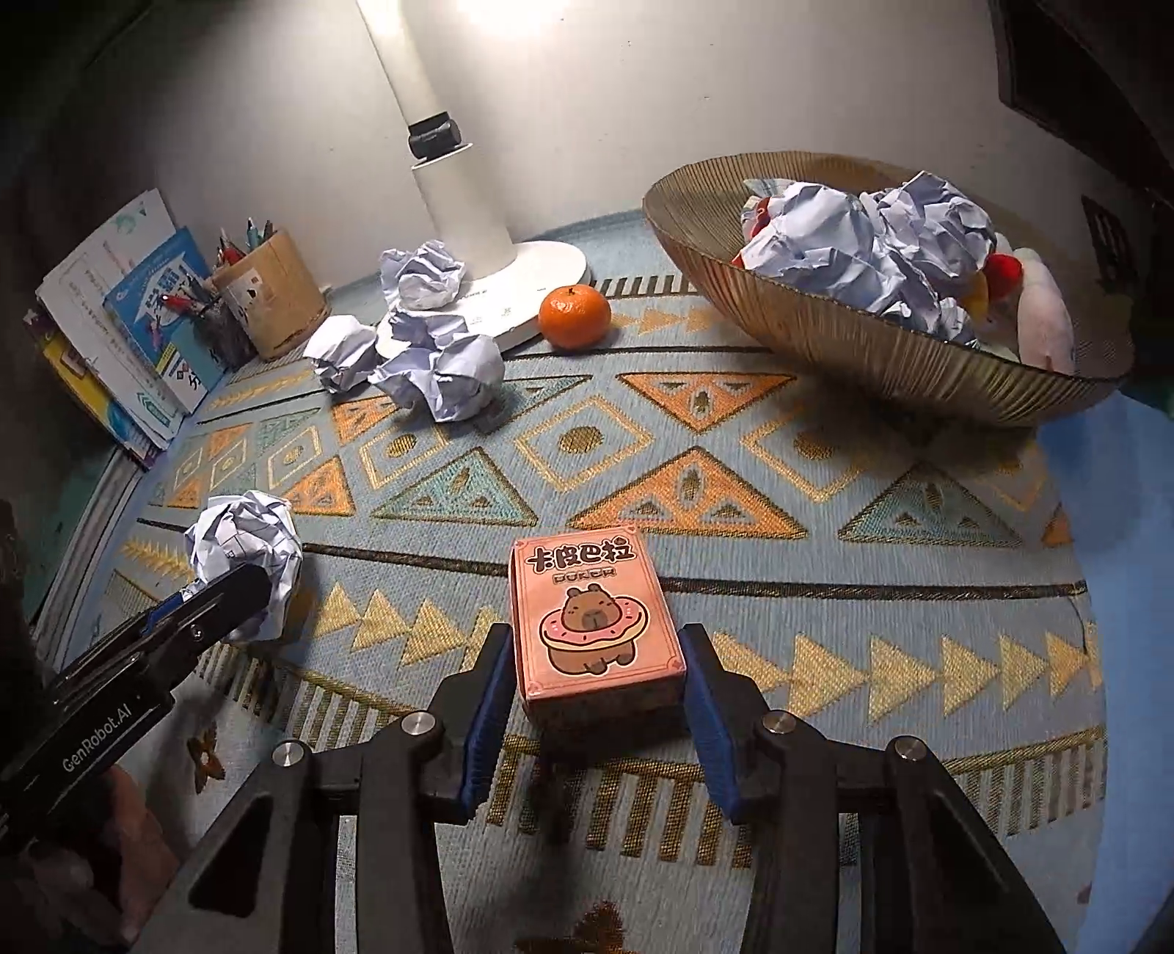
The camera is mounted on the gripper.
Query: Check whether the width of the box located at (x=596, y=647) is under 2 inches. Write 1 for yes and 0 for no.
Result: 1
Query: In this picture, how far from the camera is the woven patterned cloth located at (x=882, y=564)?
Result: Its depth is about 13.2 centimetres.
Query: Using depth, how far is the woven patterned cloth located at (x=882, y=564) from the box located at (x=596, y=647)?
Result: roughly 10.3 centimetres
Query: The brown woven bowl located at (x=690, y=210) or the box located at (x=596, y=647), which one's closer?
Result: The box, it seems.
